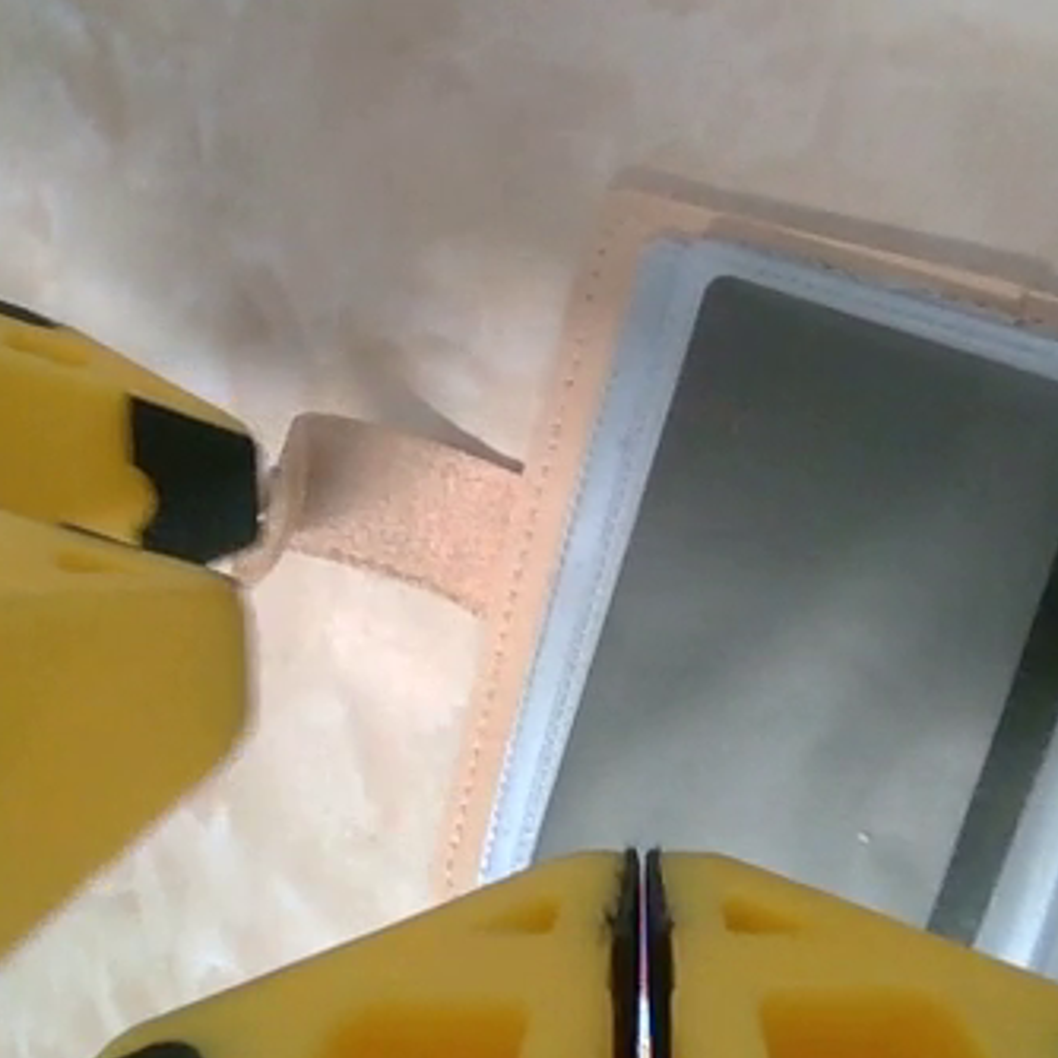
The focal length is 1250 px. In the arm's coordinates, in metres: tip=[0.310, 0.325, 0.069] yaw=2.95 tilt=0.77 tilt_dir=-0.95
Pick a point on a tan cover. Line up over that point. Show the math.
Tan cover: pixel (429, 514)
Where the gripper would land: (908, 786)
Offset right in the image ~ -0.077 m
Offset up in the image ~ 0.030 m
Image right, in the arm's axes = (cos(yaw), sin(yaw)) = (cos(2.95), sin(2.95)) = (-0.982, 0.190)
Image up, in the arm's axes = (-sin(yaw), cos(yaw)) = (-0.190, -0.982)
Move = offset right * image right + offset up * image up = -0.077 * (-0.982, 0.190) + 0.030 * (-0.190, -0.982) = (0.070, -0.044) m
Goal = tip + move = (0.310, 0.325) + (0.070, -0.044) = (0.380, 0.281) m
Distance to move = sqrt(0.070**2 + (-0.044)**2) = 0.083 m
Lined up already (within 0.02 m)? 0.083 >= 0.02, so no
